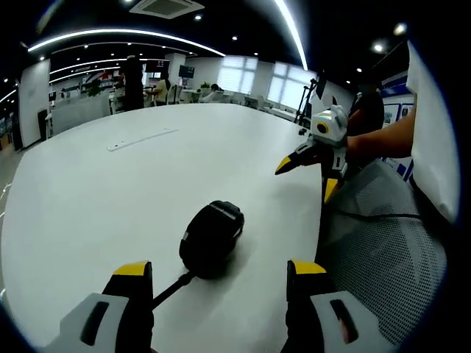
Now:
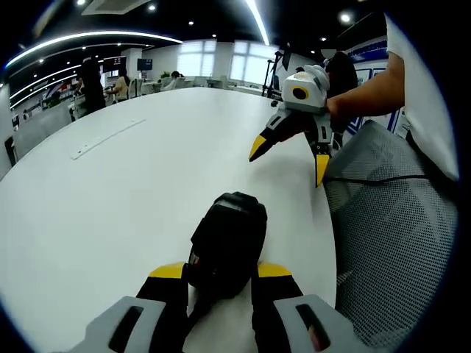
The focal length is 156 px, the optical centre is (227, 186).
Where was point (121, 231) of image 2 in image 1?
[143, 215]
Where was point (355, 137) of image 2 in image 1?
[362, 173]
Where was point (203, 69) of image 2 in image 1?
[242, 86]
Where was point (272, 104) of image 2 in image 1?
[300, 132]
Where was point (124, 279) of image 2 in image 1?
[135, 249]
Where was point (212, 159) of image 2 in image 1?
[229, 176]
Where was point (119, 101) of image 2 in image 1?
[157, 103]
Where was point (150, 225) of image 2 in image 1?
[167, 216]
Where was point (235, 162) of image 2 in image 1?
[248, 181]
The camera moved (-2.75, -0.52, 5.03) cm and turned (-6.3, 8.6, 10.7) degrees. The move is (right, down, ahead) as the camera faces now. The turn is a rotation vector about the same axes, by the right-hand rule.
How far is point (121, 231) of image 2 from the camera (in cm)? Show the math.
Same point in image 1: (143, 215)
Lens distortion: too large to triangulate
Estimated depth ≈ 15.9 cm
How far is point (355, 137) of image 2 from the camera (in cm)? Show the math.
Same point in image 1: (362, 173)
Lens distortion: too large to triangulate
Estimated depth ≈ 27.3 cm
